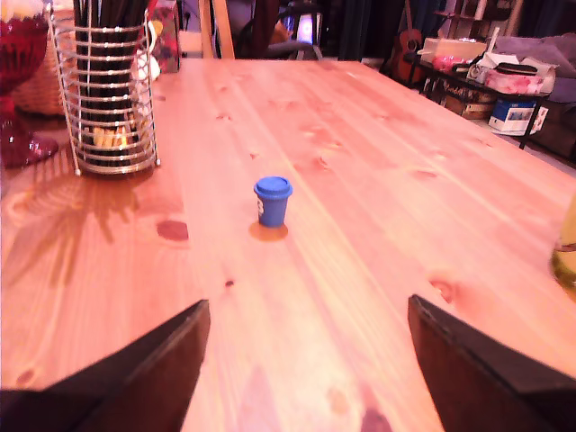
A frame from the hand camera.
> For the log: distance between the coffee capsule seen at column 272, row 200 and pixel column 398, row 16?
395.1 centimetres
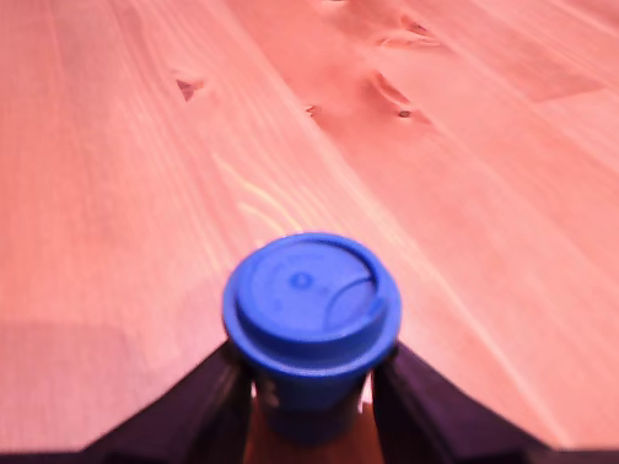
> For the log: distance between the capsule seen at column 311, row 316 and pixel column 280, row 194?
10.3 centimetres
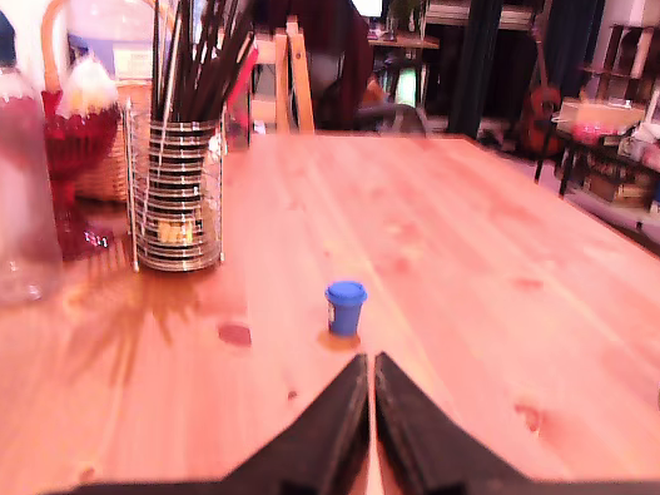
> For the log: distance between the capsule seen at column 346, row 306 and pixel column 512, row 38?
402.3 centimetres
